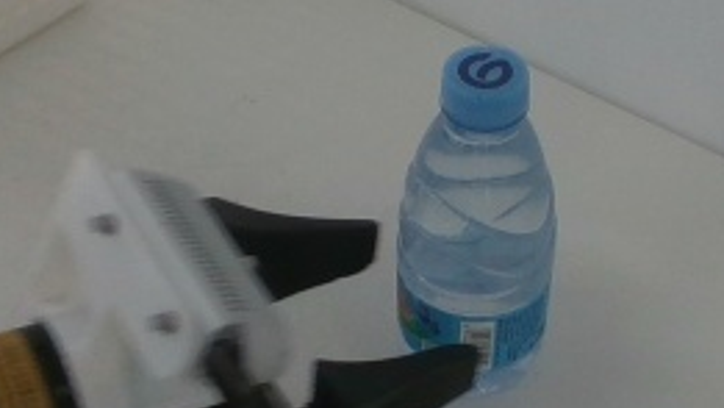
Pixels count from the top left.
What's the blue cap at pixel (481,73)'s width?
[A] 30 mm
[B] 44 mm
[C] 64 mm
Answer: [A]
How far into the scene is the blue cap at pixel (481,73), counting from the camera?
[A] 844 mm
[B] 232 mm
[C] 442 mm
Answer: [C]
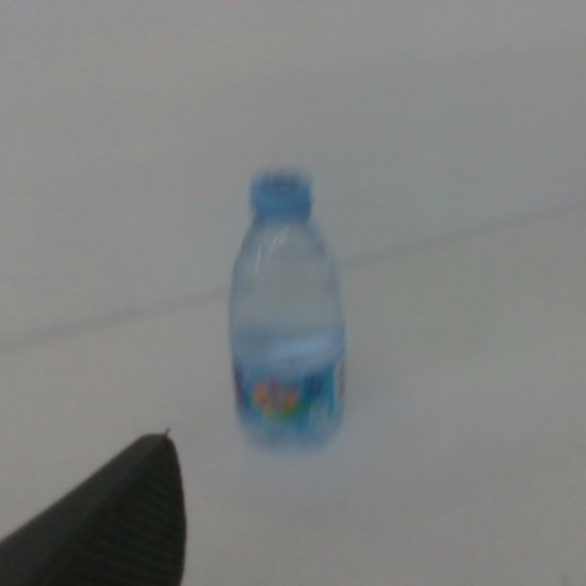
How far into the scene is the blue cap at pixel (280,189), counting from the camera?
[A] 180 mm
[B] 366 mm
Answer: [B]
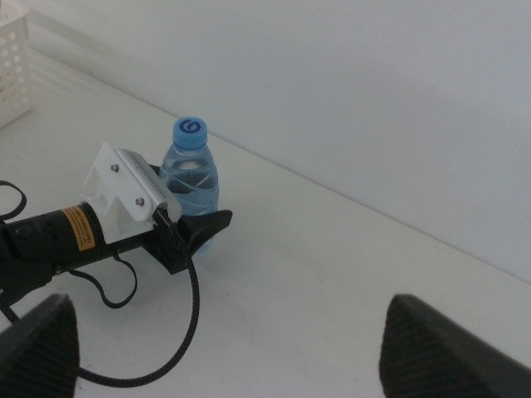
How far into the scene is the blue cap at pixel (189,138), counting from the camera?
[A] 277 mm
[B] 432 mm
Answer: [B]
